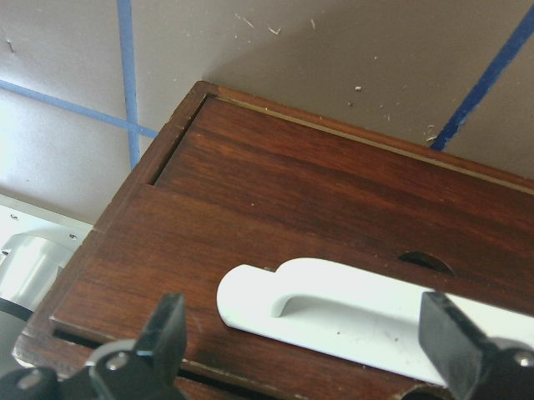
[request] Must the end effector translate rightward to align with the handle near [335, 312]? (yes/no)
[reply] Yes
